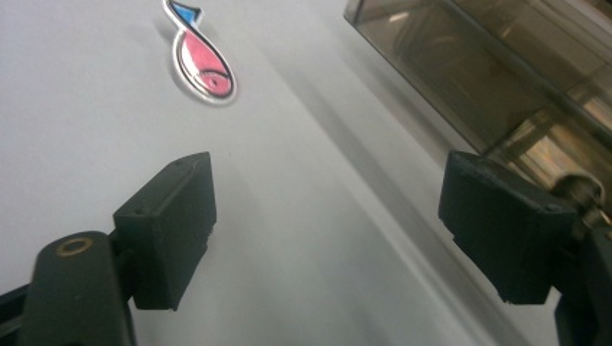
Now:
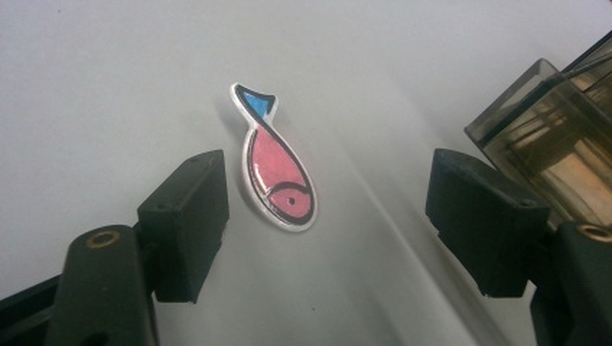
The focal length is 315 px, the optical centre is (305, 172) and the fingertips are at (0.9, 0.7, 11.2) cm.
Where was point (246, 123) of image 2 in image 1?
[176, 27]
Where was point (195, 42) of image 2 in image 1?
out of view
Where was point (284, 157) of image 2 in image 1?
[208, 52]
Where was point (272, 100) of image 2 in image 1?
[198, 11]
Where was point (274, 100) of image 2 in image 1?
[200, 11]
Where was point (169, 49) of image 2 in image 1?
out of view
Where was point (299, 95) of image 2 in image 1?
[226, 16]
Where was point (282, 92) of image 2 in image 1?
[209, 11]
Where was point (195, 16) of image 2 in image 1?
out of view
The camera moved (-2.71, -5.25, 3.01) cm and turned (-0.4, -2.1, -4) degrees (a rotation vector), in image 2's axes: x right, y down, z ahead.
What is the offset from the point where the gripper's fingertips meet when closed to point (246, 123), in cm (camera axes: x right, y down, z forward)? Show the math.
In image 1: (176, 27)
Lens distortion: small
With the camera's turn undone = (176, 27) rotated by (0.4, 2.1, 4) degrees = (199, 18)
Shift in y = 18 − 123 = -105 px
Pixels from centre = 18 − 172 = -154 px
Depth = (focal length × move down − pixels from centre × move ahead) / shift = (315 × (-5.25) − (-154) × 3.01) / (-105) = (-1653.75 − (-463.54)) / (-105) = -1190.21 / (-105) = 11.3 cm
Right of the camera = (x − centre x) × depth / focal length = (246 − 305) × 11.3 / 315 = -2.1 cm
Down from the camera = (y − centre y) × depth / focal length = (123 − 172) × 11.3 / 315 = -1.8 cm
Offset = (right, down, depth) − fingertips = (-2.1, -1.8, 11.3) − (0.9, 0.7, 11.2) = (-3.0, -2.5, 0.1) cm
If I closed now, would that point be between the fingertips? no
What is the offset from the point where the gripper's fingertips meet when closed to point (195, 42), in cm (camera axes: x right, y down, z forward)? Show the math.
In image 1: out of view, so can't triangulate
Estimated depth ≈ 13.7 cm
Right of the camera = (x − centre x) × depth / focal length = (195 − 305) × 13.7 / 315 = -4.8 cm
Down from the camera = (y − centre y) × depth / focal length = (42 − 172) × 13.7 / 315 = -5.7 cm
Offset = (right, down, depth) − fingertips = (-4.8, -5.7, 13.7) − (0.9, 0.7, 11.2) = (-5.7, -6.4, 2.5) cm
If I closed now, would that point be between the fingertips? no
